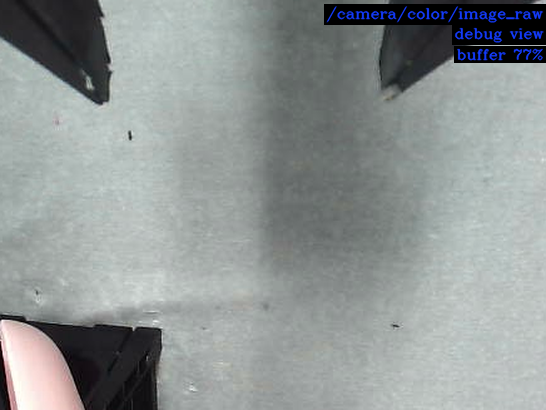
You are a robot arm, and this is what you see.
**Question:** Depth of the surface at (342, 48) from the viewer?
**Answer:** 11.1 in

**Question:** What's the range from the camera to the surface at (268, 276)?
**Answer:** 12.7 in

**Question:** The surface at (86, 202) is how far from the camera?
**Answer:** 12.8 in

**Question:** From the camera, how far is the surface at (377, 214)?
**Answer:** 11.9 in

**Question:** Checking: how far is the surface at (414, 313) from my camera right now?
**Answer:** 12.4 in

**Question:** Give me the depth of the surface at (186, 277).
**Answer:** 13.0 in

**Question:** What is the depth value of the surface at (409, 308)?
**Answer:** 12.4 in

